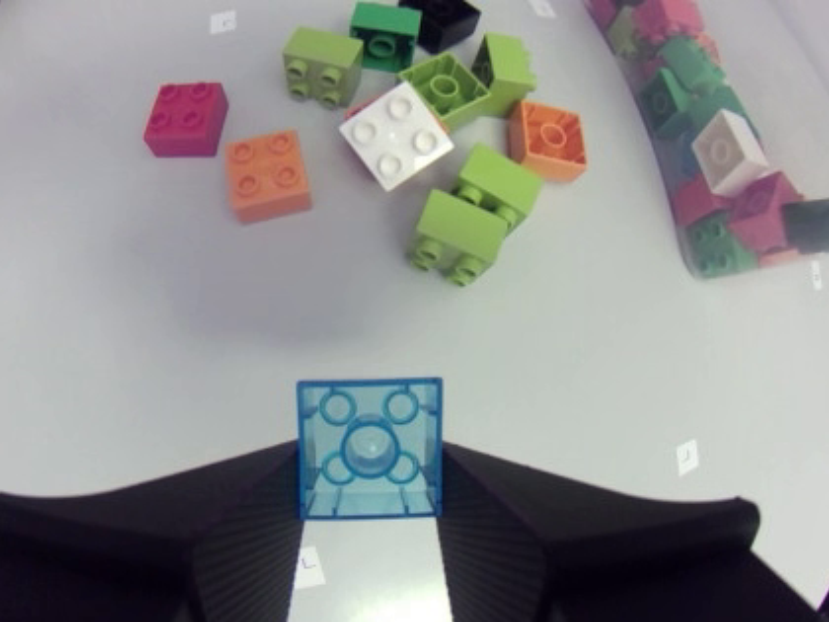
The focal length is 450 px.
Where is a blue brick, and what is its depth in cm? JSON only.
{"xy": [370, 449], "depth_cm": 10.3}
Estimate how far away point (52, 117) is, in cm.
18.6
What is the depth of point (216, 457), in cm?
17.1
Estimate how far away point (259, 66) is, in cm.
19.8
